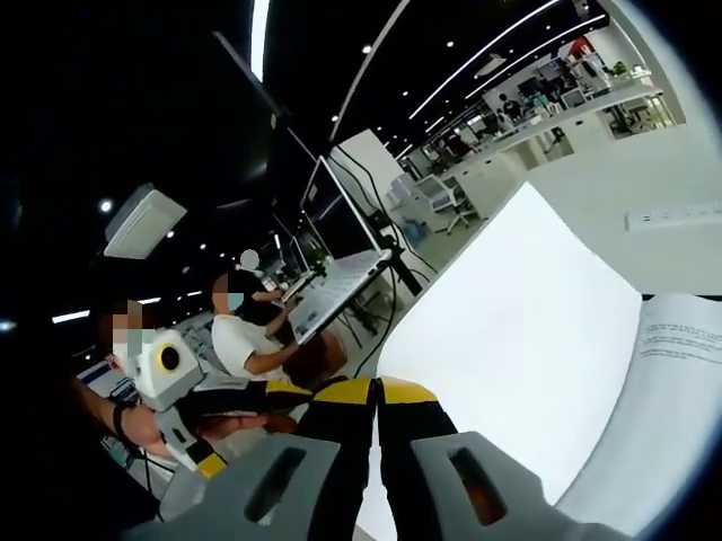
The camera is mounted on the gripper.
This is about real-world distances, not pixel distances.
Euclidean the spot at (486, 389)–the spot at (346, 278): 380mm.
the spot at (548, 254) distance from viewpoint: 321mm.
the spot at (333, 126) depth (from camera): 3783mm.
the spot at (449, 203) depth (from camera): 2952mm.
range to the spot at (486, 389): 217mm.
